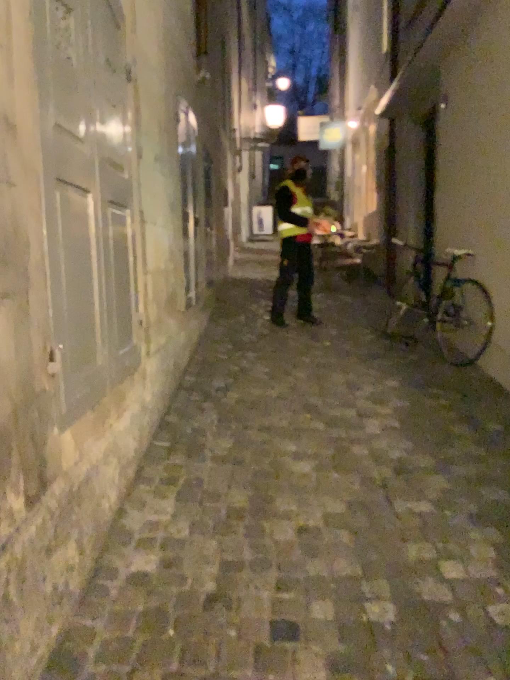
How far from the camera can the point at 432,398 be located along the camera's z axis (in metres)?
3.60

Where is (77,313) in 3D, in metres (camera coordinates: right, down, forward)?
(-0.61, -0.07, 1.93)

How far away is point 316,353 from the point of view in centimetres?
472

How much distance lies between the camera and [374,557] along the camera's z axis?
2037mm

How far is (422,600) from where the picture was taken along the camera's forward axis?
5.97 feet

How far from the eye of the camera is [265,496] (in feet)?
8.02

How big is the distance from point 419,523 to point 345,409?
1286 millimetres

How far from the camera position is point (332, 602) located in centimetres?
181

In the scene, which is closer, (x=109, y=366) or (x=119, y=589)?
(x=119, y=589)

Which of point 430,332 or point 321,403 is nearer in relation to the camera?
point 321,403

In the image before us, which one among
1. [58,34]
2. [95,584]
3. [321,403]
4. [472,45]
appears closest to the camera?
[58,34]

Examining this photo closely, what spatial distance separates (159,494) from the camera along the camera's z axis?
2424 mm

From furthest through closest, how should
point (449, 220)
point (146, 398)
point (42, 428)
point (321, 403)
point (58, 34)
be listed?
1. point (449, 220)
2. point (321, 403)
3. point (146, 398)
4. point (58, 34)
5. point (42, 428)

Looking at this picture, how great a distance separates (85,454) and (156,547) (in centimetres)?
44

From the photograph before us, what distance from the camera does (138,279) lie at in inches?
115

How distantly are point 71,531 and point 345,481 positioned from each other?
4.30ft

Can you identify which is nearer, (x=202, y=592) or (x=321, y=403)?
(x=202, y=592)

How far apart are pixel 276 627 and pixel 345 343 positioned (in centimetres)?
347

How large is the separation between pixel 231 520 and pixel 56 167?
1.46 meters

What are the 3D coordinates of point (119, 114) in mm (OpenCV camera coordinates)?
(-595, -967, 2479)

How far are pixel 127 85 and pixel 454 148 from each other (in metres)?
2.88

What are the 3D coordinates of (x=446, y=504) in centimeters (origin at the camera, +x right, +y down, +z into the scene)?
(81, 73, 237)

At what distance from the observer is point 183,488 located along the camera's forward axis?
248 cm
